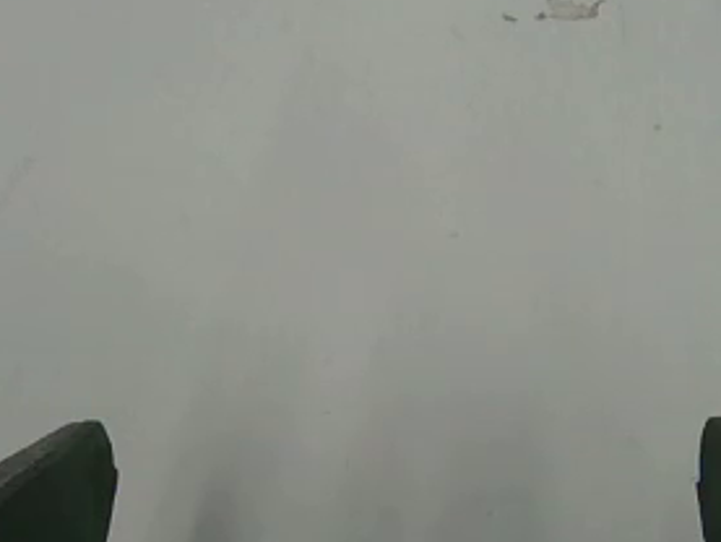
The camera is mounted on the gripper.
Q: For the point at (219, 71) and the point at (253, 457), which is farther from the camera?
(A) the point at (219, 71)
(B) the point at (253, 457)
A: A
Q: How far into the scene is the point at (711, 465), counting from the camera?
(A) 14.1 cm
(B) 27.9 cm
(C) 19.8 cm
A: A
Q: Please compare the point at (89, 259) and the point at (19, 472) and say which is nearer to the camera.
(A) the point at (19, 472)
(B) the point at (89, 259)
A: A
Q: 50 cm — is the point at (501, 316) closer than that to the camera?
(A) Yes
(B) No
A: A
